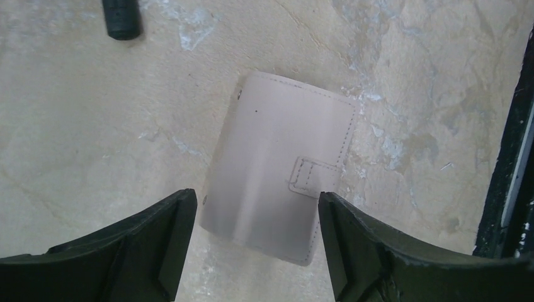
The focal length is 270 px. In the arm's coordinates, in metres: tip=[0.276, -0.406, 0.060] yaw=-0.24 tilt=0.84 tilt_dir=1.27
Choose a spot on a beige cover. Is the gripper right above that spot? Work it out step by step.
Beige cover: at (279, 165)
Spot straight below the gripper: (256, 193)
Gap right in the image ≈ 0.013 m
Gap up in the image ≈ 0.018 m
Image right, in the arm's axes = (cos(yaw), sin(yaw)) = (cos(-0.24), sin(-0.24)) = (0.971, -0.238)
Image up, in the arm's axes = (-sin(yaw), cos(yaw)) = (0.238, 0.971)
Move = gap right × image right + gap up × image up = 0.013 × (0.971, -0.238) + 0.018 × (0.238, 0.971) = (0.017, 0.014) m
New position = tip + move = (0.276, -0.406) + (0.017, 0.014) = (0.293, -0.392) m
Length of the move = √(0.017² + 0.014²) = 0.022 m
Lined up (within 0.02 m)? 0.022 ≥ 0.02, so no
